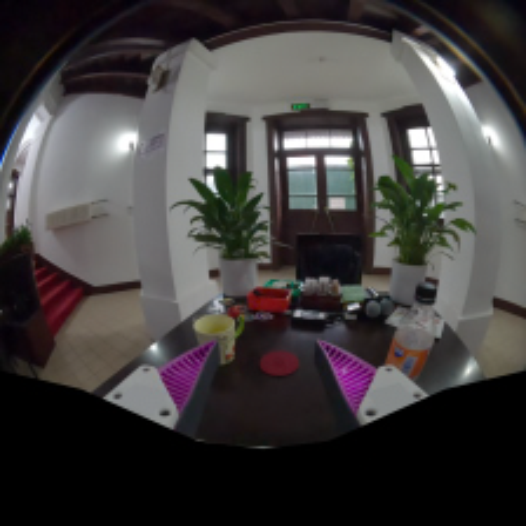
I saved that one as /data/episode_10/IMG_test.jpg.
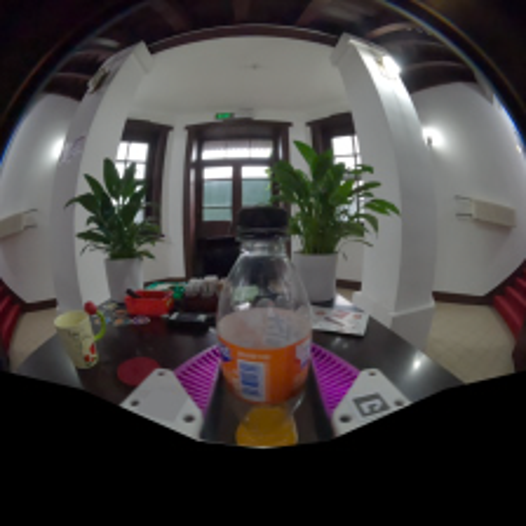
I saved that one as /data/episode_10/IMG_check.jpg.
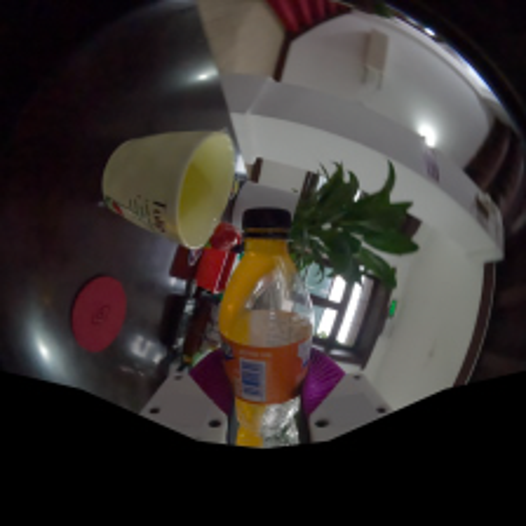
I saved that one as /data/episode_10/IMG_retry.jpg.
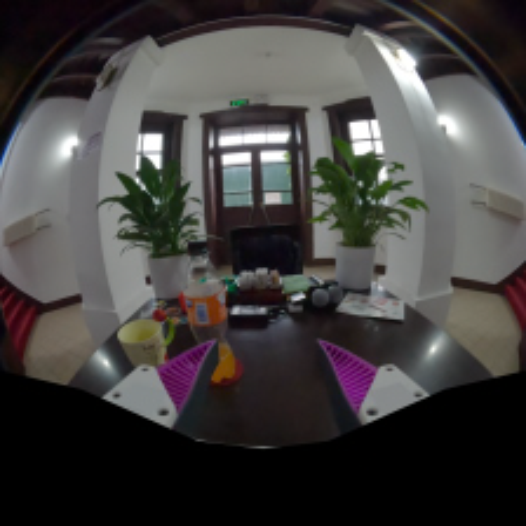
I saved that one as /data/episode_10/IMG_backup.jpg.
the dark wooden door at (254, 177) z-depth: 3.6 metres
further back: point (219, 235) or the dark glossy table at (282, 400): point (219, 235)
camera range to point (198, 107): 2.8 metres
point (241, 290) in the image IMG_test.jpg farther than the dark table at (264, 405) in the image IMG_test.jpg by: 0.5 metres
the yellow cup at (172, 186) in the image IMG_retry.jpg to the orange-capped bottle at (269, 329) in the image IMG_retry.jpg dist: 0.1 metres
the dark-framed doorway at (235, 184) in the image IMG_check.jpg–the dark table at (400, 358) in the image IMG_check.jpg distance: 3.8 metres
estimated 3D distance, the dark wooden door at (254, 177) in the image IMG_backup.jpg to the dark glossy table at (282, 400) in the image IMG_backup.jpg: 3.8 metres
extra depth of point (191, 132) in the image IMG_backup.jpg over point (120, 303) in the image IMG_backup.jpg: 1.8 metres
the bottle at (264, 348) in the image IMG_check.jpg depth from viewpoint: 0.1 metres
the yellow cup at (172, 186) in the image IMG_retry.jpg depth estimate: 0.1 metres
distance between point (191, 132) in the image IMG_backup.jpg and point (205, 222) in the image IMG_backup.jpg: 1.7 metres
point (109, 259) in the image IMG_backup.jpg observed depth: 1.1 metres
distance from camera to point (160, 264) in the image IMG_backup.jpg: 0.6 metres
